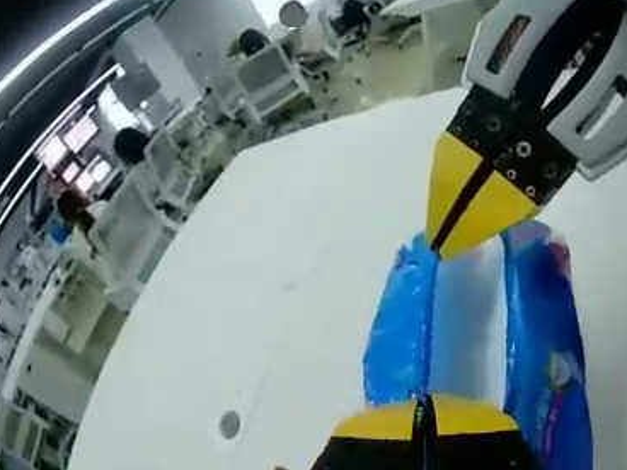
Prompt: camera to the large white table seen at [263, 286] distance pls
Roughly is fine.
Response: 57 cm.

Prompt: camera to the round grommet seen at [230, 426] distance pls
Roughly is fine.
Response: 42 cm.

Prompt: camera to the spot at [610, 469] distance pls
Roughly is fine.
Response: 15 cm.

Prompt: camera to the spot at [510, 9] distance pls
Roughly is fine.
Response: 10 cm.

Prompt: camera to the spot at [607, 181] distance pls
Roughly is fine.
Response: 31 cm.

